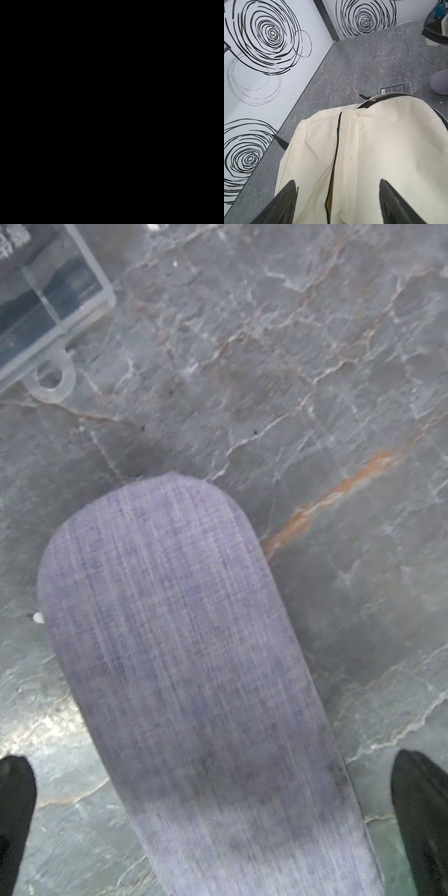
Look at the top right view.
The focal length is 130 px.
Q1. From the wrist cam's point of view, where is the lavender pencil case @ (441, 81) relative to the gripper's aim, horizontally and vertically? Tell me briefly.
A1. 24.1 centimeters to the right and 1.9 centimeters up.

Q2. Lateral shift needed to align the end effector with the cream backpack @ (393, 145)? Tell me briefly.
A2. 10.9 centimeters to the right to line up with the cream backpack @ (393, 145).

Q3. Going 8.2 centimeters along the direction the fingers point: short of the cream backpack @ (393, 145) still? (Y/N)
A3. Y

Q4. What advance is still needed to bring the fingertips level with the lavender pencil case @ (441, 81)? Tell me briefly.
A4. Something like 23.0 centimeters.

